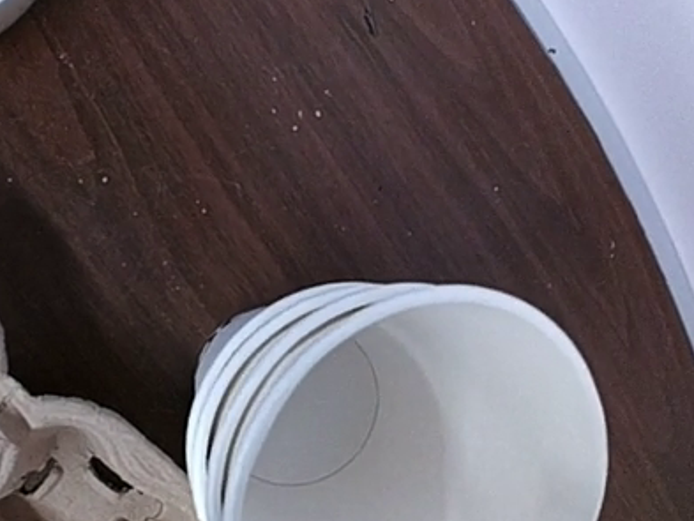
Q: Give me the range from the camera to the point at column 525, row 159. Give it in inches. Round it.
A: roughly 12 in
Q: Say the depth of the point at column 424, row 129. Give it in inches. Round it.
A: roughly 11 in
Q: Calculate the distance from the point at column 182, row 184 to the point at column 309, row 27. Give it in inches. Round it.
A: roughly 4 in
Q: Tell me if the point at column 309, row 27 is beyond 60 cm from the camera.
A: no
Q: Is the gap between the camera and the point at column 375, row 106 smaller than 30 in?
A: yes
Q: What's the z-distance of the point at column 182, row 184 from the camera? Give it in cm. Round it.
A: roughly 25 cm
